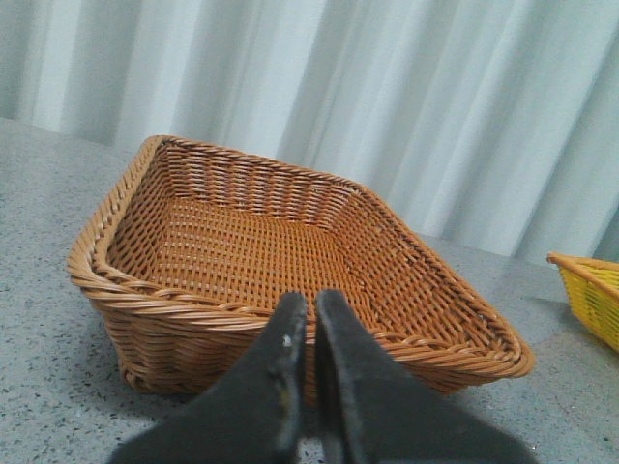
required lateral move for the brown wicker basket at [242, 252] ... left
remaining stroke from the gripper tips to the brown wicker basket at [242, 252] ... 26.3 centimeters
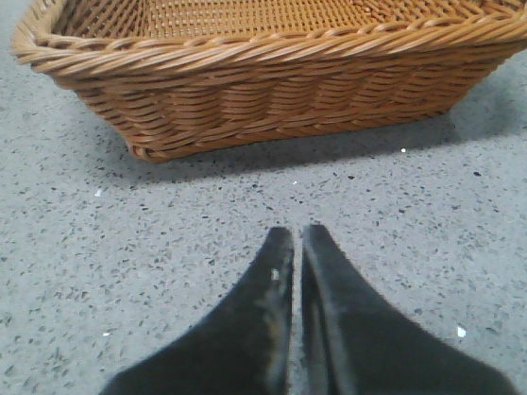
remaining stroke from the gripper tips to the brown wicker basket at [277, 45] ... 8.0 centimeters
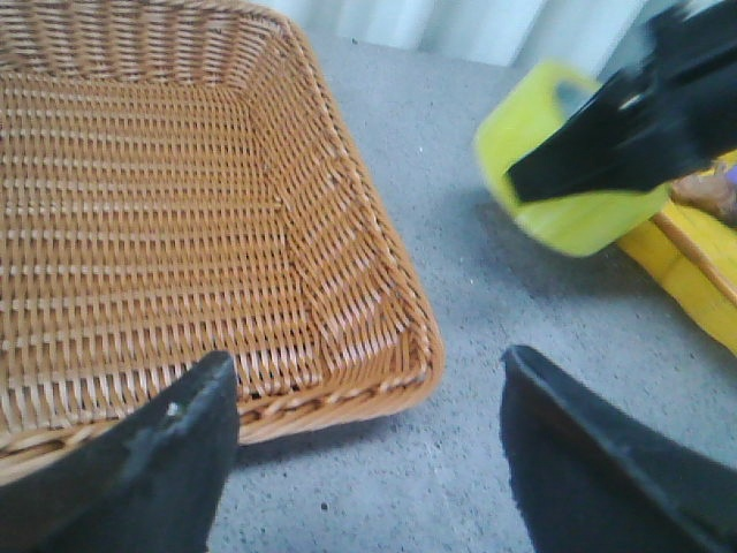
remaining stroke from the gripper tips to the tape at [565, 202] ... 19.9 centimeters
